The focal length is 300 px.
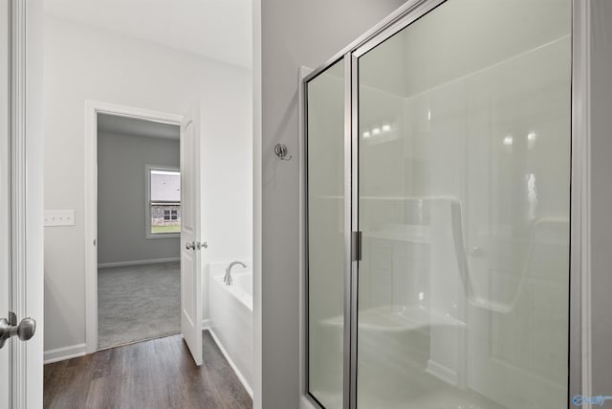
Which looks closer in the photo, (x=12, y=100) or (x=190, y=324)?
(x=12, y=100)

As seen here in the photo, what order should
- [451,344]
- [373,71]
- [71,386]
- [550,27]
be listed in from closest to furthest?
[550,27], [451,344], [373,71], [71,386]

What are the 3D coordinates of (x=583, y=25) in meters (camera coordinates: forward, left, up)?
(0.62, -0.57, 0.37)

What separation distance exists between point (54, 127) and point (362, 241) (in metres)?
2.63

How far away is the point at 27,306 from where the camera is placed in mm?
844

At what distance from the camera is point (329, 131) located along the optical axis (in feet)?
4.61

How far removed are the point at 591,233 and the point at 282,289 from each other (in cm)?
122

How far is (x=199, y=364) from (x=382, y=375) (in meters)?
1.68

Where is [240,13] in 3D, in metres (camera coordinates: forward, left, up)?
(2.49, 0.54, 1.57)

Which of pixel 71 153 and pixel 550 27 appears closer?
pixel 550 27

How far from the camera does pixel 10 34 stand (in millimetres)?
783

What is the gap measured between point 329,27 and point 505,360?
5.43 feet

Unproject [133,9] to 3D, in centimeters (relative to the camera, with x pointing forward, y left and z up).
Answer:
(239, 136, 154)

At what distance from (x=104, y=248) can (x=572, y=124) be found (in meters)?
7.13

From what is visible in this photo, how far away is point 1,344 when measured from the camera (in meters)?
0.66

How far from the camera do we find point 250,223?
332 centimetres

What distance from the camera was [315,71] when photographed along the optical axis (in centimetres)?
146

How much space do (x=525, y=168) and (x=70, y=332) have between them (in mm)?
3170

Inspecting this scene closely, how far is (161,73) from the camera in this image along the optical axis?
2.87 m

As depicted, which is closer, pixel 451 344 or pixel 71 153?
pixel 451 344

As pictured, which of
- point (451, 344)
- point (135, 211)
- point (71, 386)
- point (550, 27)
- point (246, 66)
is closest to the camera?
point (550, 27)

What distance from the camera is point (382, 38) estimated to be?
1119 millimetres

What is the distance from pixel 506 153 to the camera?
80cm
